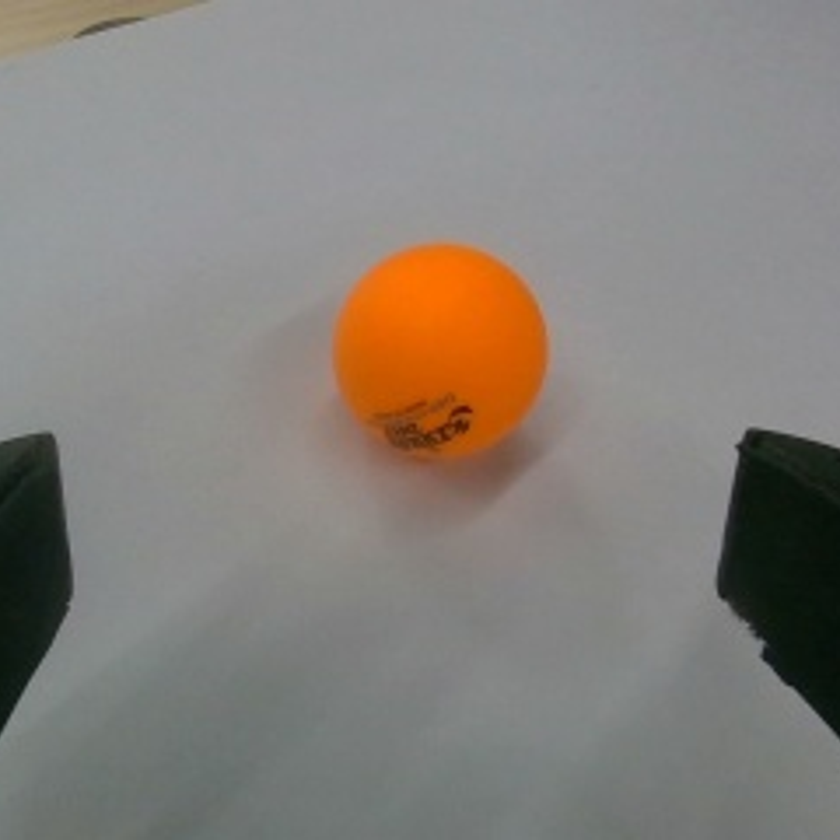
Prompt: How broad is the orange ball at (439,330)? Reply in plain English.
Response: Width-wise, the orange ball at (439,330) comes in at 0.038 metres.

